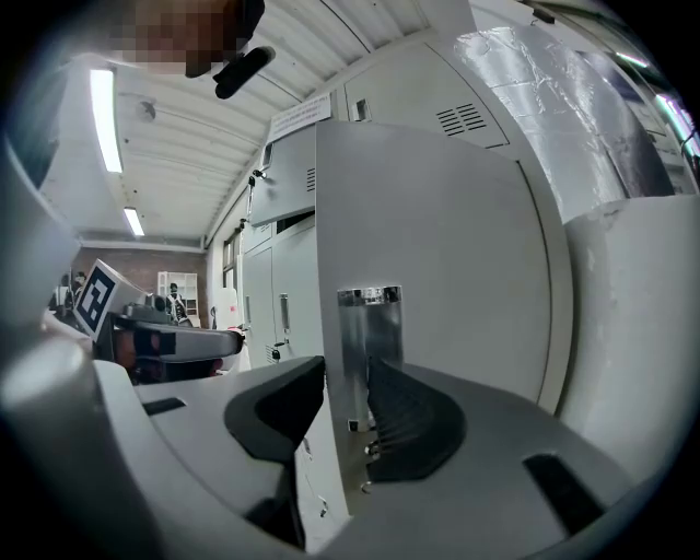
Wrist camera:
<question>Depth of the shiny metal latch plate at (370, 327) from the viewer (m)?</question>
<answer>0.105 m.</answer>
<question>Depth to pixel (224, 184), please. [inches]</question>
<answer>78.0 in.</answer>
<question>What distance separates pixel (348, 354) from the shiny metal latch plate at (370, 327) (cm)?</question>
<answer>2.4 cm.</answer>
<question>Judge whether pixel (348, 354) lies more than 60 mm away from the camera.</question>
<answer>Yes.</answer>
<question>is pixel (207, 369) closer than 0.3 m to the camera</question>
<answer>Yes.</answer>
